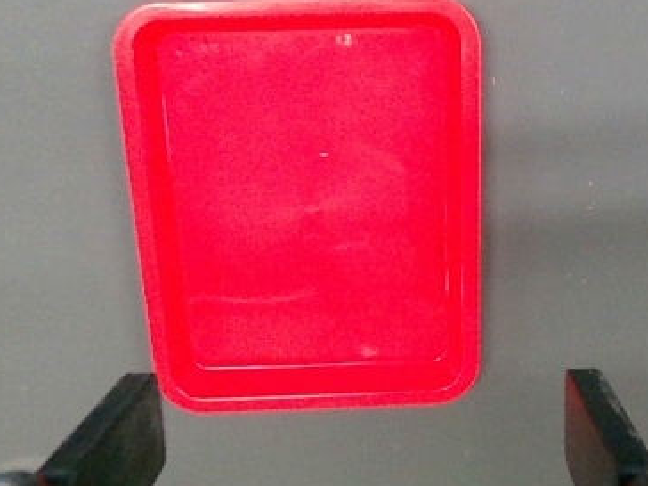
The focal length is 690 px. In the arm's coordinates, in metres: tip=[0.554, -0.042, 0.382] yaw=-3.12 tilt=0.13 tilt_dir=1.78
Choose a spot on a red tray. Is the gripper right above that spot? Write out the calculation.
Red tray: pixel (303, 130)
Going straight down, the gripper lands at: (384, 129)
Error right in the picture ≈ -0.063 m
Error up in the picture ≈ 0.000 m
Picture right, in the arm's axes = (cos(yaw), sin(yaw)) = (cos(-3.12), sin(-3.12)) = (-1.000, -0.022)
Picture up, in the arm's axes = (-sin(yaw), cos(yaw)) = (0.022, -1.000)
Move = error right × picture right + error up × picture up = -0.063 × (-1.000, -0.022) + 0.000 × (0.022, -1.000) = (0.063, 0.001) m
New position = tip + move = (0.554, -0.042) + (0.063, 0.001) = (0.617, -0.041) m
Distance to move = √(0.063² + 0.001²) = 0.063 m
Lined up (within 0.02 m)? 0.063 ≥ 0.02, so no
